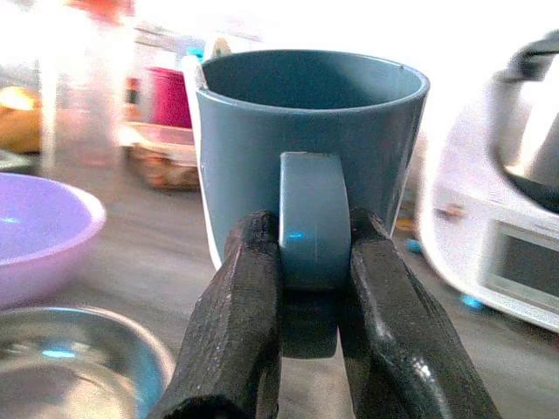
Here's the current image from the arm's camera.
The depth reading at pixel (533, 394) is 25.9 cm.
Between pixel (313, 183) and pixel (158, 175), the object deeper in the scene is pixel (158, 175).
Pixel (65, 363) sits 18.9 cm from the camera.
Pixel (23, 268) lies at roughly 20.0 cm from the camera.
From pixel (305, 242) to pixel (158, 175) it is 43.1 cm.
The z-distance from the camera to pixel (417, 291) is 6.3 cm.
